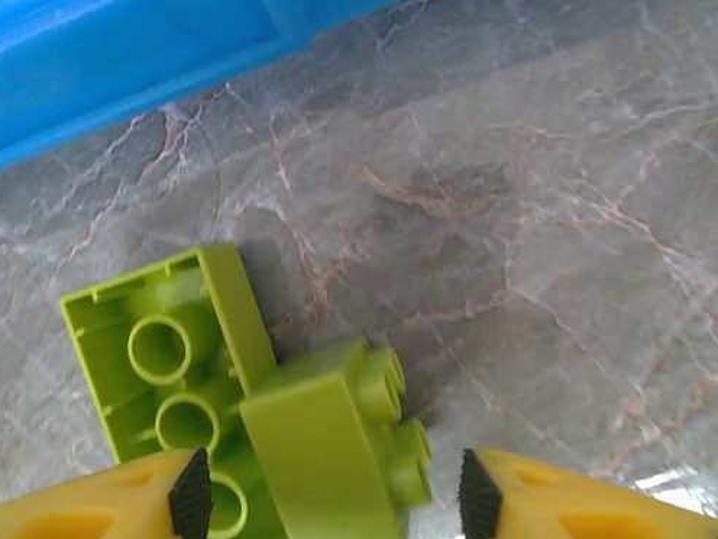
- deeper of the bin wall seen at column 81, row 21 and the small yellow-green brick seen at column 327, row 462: the small yellow-green brick
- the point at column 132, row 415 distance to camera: 113 mm
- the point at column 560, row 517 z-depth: 70 mm
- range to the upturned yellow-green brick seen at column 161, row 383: 107 mm
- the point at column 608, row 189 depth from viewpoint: 114 mm
